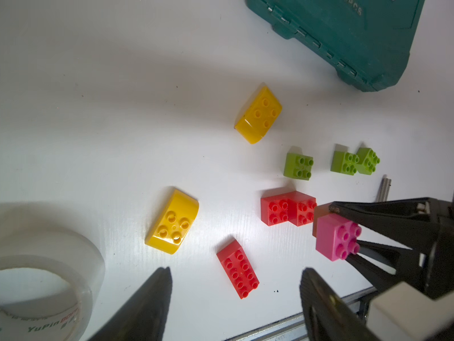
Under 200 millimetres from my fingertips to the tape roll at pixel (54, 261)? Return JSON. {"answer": true}
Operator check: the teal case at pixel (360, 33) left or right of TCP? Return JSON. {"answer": "right"}
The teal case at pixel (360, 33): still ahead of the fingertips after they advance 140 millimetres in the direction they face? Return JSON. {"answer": true}
